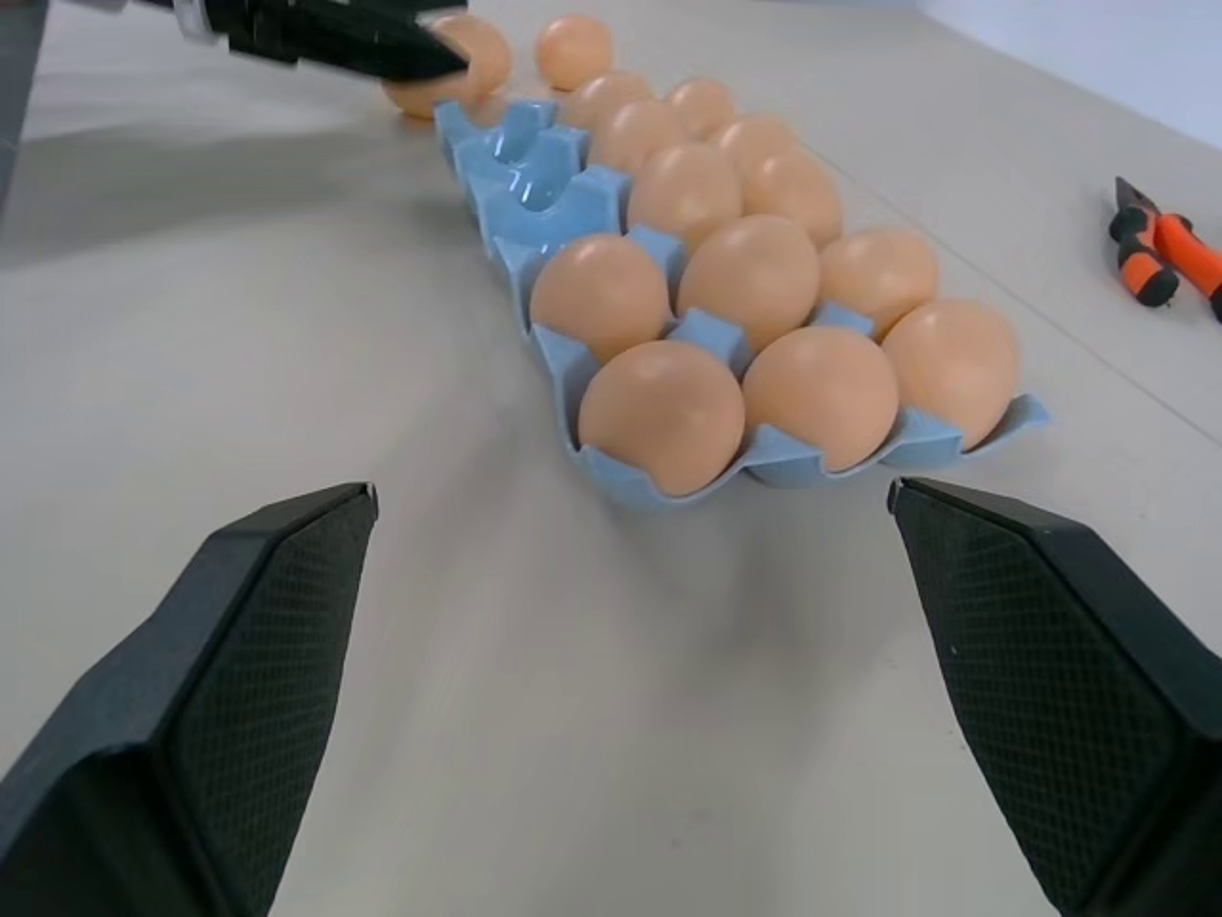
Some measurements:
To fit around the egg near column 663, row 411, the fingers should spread 4.0 cm.
